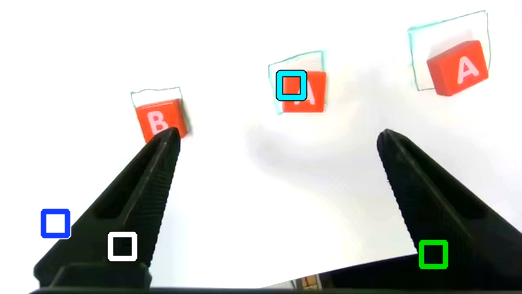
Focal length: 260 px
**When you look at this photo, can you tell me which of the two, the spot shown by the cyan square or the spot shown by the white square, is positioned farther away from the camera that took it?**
The spot shown by the cyan square, I'd say.

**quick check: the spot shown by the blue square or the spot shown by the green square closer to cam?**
It looks like the spot shown by the green square is nearer.

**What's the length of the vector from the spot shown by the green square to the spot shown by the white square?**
roughly 3.7 in

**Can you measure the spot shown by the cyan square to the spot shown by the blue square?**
approx 9.6 in

